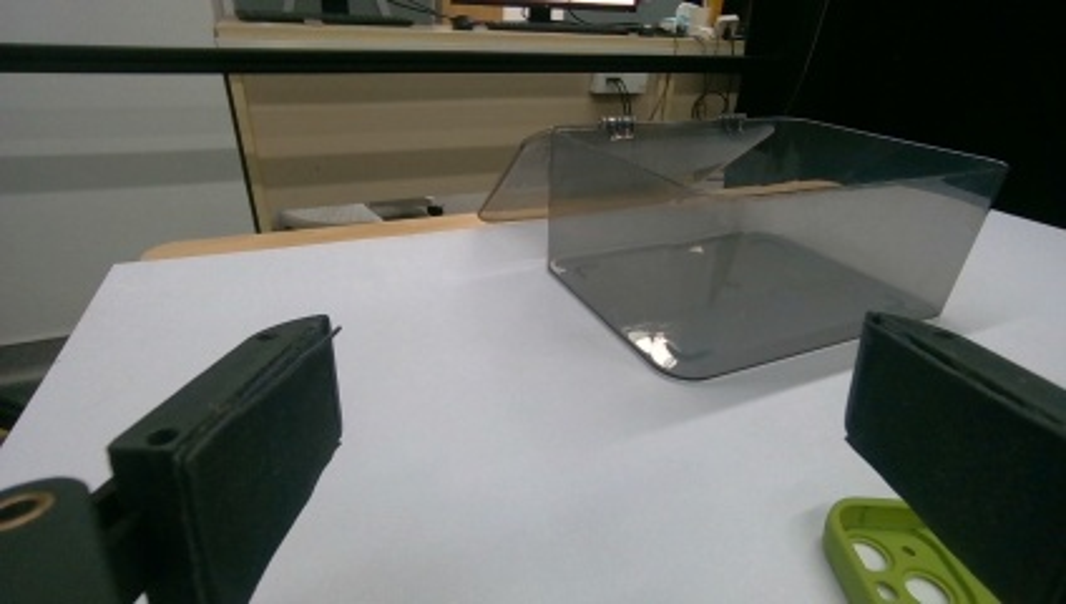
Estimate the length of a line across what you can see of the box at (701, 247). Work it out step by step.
True size ~ 26.1 cm
Edges: (545, 254), (975, 237)
Size in pixels = sqrt((975 - 545)**2 + (254 - 237)**2) = 430 px
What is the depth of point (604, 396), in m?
0.265
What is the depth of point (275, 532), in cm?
7.1
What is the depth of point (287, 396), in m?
0.074
